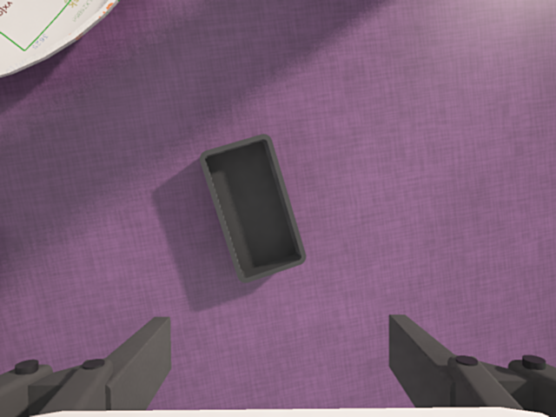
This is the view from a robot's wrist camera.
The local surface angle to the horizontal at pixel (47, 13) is 18°.
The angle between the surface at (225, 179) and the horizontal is 0°.
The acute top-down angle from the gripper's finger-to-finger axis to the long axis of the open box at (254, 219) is 74°.
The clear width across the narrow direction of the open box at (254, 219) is 0.04 m.
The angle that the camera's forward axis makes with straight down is 10°.
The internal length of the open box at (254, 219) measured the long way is 0.07 m.
